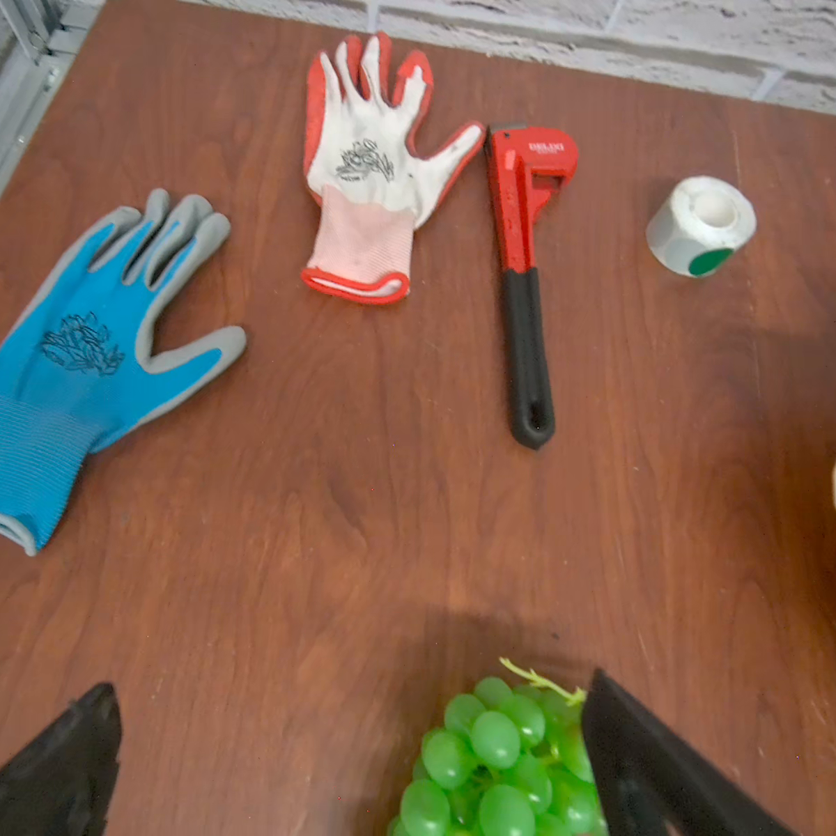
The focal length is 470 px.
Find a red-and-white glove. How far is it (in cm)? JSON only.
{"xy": [370, 173], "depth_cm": 32.4}
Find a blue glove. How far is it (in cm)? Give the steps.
Location: (74, 363)
Edges: (21, 316), (131, 429)
Apparent size = √((131 - 21)² + (429 - 316)²) = 158 px
Physical size ≈ 8.9 cm
Distance = focal length × physical size / apparent size = 470 × 8.9 / 158 = 26.5 cm
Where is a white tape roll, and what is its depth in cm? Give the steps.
Location: (699, 225)
Edges: (669, 195), (730, 257)
Apparent size = √((730 - 669)² + (257 - 195)²) = 87 px
Physical size ≈ 5.3 cm
Distance = focal length × physical size / apparent size = 470 × 5.3 / 87 = 28.6 cm
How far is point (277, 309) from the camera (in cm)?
30.0
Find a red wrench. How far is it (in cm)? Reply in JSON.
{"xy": [521, 290], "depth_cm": 29.2}
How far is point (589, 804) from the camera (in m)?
0.180
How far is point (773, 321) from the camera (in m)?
0.308
